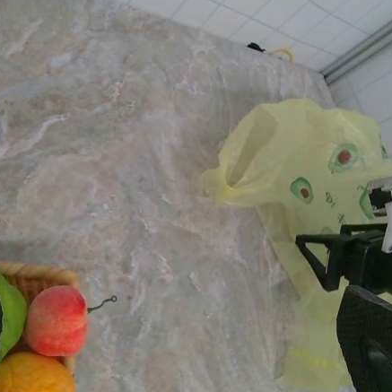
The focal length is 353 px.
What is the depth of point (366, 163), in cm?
45.9
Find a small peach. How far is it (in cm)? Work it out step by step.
Position in the image: (56, 319)
Edge pixels: (53, 356), (62, 285)
Apparent size = √((62 − 53)² + (356 − 285)²) = 72 px
Actual size ≈ 4.2 cm
Distance from the camera = focal length × actual size ÷ apparent size = 353 × 4.2 ÷ 72 = 20.6 cm
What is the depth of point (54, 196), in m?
0.32
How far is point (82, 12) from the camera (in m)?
0.43
